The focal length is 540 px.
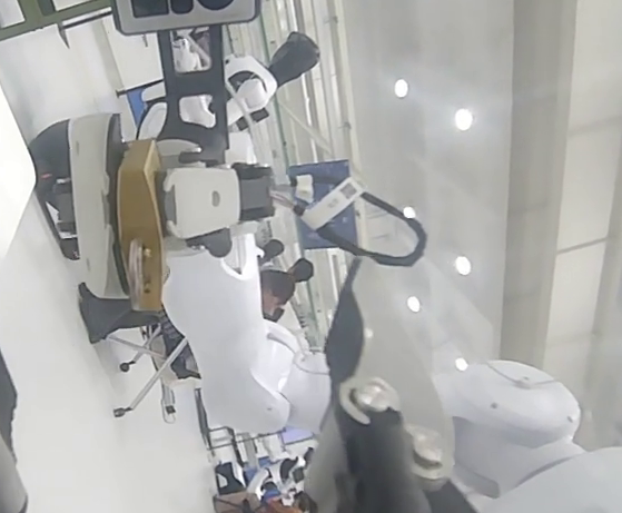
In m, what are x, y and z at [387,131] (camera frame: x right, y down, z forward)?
(0.744, -1.239, 5.621)

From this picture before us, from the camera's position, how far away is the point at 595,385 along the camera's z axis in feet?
18.480

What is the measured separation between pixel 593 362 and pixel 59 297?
502.8cm

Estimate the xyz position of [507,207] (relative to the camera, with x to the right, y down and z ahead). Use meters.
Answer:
(1.791, -0.453, 5.468)

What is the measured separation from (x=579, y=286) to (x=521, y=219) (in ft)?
2.477

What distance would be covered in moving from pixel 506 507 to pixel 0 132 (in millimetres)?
621

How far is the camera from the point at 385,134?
5.631 metres

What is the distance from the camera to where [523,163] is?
17.021 feet

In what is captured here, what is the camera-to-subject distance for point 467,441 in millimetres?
604

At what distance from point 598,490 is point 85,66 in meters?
4.954

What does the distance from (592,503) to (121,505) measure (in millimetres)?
2870

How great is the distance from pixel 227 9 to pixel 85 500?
2.557 meters

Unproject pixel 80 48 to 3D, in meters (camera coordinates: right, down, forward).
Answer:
(-2.005, -1.869, 4.412)

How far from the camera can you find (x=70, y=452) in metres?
2.208

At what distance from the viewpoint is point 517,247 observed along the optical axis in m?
5.469

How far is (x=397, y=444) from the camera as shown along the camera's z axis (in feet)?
0.309

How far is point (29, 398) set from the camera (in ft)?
6.296

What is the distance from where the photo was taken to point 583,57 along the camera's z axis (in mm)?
4588
